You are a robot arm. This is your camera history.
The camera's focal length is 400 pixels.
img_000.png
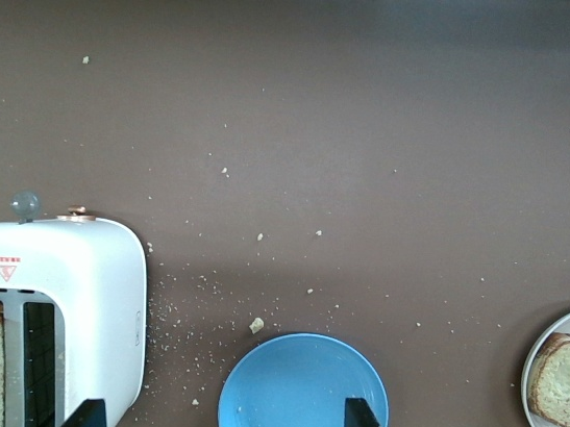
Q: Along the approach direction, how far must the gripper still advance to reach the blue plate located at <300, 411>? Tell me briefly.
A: 30.8 centimetres along the approach axis.
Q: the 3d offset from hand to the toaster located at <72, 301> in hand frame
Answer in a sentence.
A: The move is 13.1 centimetres to the left, 1.2 centimetres up and 15.2 centimetres forward.
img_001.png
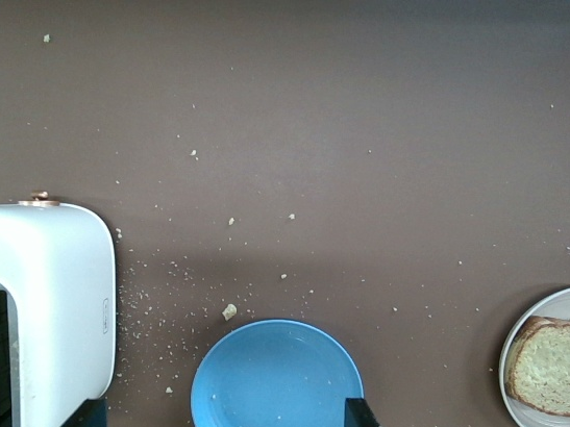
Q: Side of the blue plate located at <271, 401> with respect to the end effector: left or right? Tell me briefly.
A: The blue plate located at <271, 401>? right.
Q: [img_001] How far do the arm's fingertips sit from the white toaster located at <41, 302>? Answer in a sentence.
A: That's about 21.3 centimetres.
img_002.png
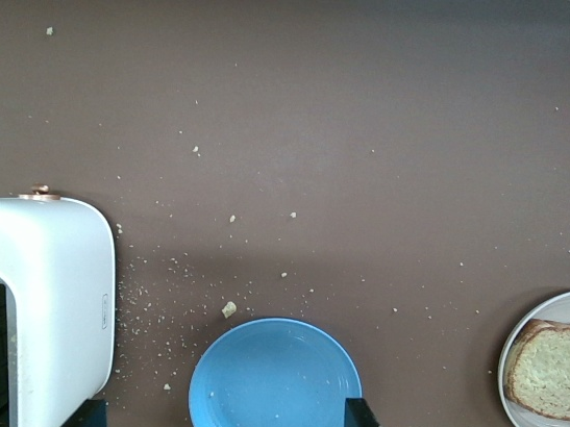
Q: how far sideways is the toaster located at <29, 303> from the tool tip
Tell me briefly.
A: Around 15.9 centimetres to the left.
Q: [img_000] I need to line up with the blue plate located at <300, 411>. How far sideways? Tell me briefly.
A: 6.8 centimetres to the right.
